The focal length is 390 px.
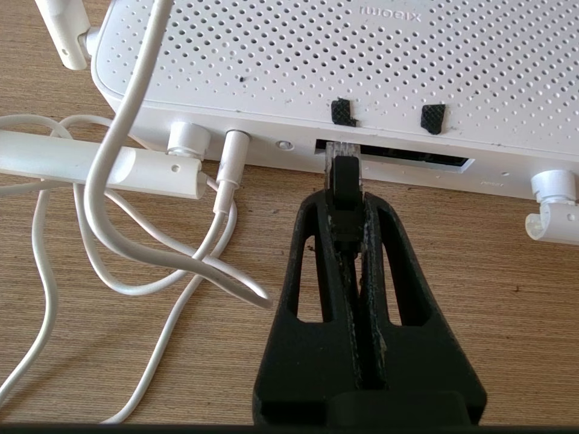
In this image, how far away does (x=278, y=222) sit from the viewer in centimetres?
16.3

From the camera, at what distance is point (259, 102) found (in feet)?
0.433

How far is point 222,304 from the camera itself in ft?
0.499

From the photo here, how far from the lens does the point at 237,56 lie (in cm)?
13.7

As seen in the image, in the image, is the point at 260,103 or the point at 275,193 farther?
the point at 275,193

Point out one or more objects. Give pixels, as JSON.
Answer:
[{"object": "ethernet cable", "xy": [342, 174]}]

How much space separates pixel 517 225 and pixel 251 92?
0.399ft

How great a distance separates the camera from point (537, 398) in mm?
140

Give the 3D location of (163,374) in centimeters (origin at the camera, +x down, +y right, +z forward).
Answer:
(5.7, -4.6, 14.4)

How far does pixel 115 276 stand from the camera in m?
0.156

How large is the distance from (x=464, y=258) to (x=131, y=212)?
5.37 inches

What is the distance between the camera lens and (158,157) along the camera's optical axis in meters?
0.137

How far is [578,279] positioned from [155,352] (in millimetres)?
167

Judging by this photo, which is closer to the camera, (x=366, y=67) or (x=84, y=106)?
(x=366, y=67)

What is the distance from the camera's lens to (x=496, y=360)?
145mm

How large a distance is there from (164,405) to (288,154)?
102 mm

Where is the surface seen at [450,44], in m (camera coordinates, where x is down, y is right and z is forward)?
(-0.064, 0.059, 0.143)

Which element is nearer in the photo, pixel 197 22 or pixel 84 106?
pixel 197 22
